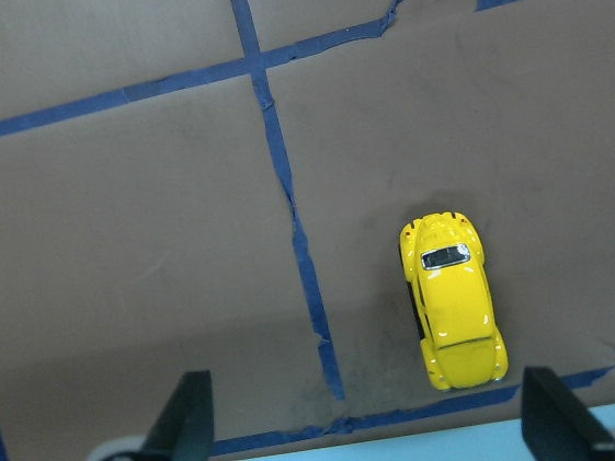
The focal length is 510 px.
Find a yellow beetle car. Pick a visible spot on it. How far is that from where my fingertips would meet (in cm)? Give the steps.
Where the fingertips would meet: at (365, 385), depth ~ 16.0 cm
Yellow beetle car: at (462, 343), depth ~ 28.5 cm
Forward = object depth - fingertip depth = 28.5 - 16.0 = 12.5 cm
Right of the fingertips ~ 6.3 cm
Down from the fingertips ~ 2.4 cm
Distance = sqrt(forward**2 + right**2 + down**2) = sqrt(12.5**2 + 6.3**2 + 2.4**2) = 14.2 cm
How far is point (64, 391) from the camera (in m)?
0.344
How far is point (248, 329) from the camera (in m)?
0.329
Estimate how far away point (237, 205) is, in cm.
32.0
